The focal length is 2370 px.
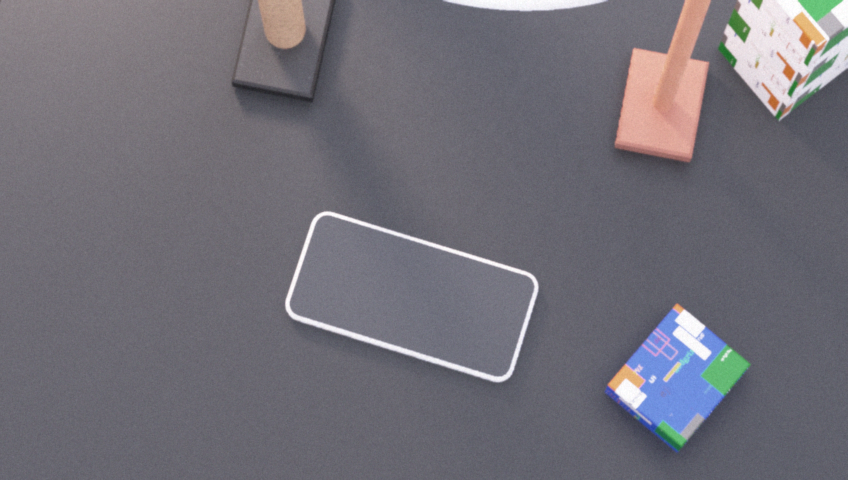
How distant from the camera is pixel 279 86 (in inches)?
62.84

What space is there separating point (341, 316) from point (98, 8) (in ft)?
0.902

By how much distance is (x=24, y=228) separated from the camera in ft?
5.216

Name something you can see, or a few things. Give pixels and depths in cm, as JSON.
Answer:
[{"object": "box", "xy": [677, 378], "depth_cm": 153.7}]

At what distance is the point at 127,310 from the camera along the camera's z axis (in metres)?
1.577

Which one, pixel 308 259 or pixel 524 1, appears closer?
pixel 524 1

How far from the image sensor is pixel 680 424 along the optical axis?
5.021 ft

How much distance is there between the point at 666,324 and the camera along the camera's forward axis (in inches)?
60.83

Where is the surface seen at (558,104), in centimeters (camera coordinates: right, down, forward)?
(9.1, -9.2, 160.9)

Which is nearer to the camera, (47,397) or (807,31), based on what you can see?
(807,31)

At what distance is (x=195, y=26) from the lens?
1.621 meters

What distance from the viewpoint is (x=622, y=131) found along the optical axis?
1.589 m

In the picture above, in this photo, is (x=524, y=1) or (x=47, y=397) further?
(x=47, y=397)

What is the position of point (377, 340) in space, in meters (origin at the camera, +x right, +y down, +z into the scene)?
(-0.031, 0.066, 1.564)

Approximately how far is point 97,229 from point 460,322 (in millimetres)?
252

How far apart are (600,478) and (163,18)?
0.432 meters

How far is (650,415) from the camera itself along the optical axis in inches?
60.30

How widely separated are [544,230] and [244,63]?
23.2 centimetres
